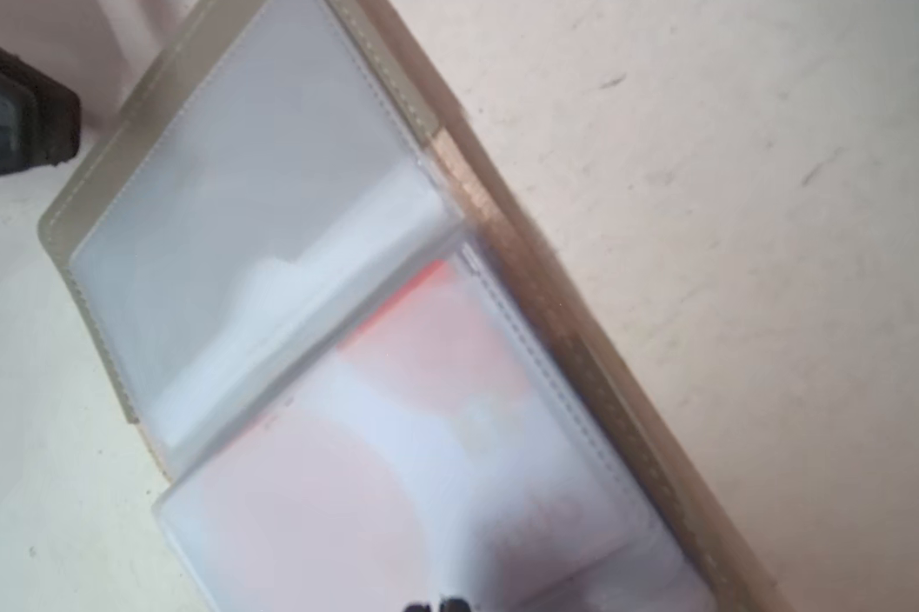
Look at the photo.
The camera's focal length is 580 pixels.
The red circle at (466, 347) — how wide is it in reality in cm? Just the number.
2.4

